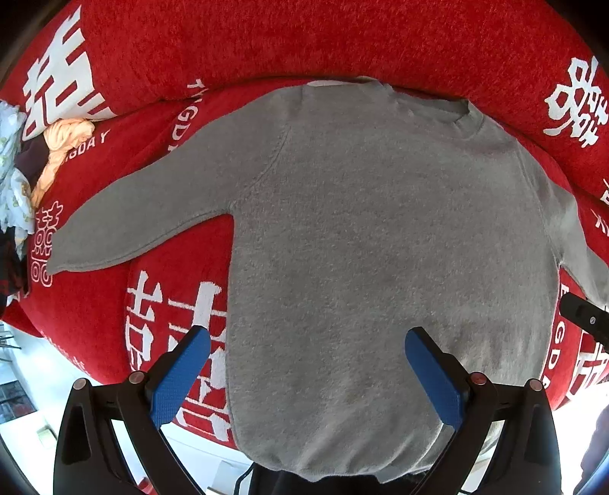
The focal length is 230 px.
Q: Can you tell how far the point at (223,409) is from the camera?
A: 22 centimetres
Q: How far is the point at (133,296) located from the point at (337,190)?
A: 29 centimetres
Q: How much distance separates the camera from the point at (154,93)?
A: 26 centimetres
Q: Find the distance between the point at (337,190) and the camera.
A: 23 centimetres
Q: Is the point at (458,283) more remote from the camera than the point at (133,296)?
A: no
